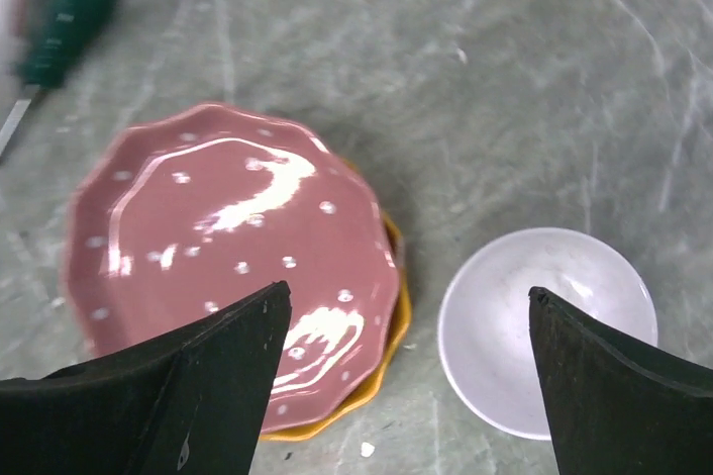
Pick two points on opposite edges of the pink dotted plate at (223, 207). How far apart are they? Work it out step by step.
Actual size ≈ 19.1 cm
Edges: (81, 186), (387, 327)
Size in pixels = √((387 − 81)² + (327 − 186)²) = 337 px
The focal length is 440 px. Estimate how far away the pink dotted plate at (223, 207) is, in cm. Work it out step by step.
Distance = focal length × actual size ÷ size in pixels = 440 × 19.1 ÷ 337 = 24.9 cm
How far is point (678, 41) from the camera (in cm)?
26.2
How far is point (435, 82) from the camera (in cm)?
27.7
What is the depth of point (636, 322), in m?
0.229
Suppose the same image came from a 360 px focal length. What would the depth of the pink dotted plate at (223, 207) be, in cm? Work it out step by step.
Distance = focal length × actual size ÷ size in pixels = 360 × 19.1 ÷ 337 = 20.4 cm
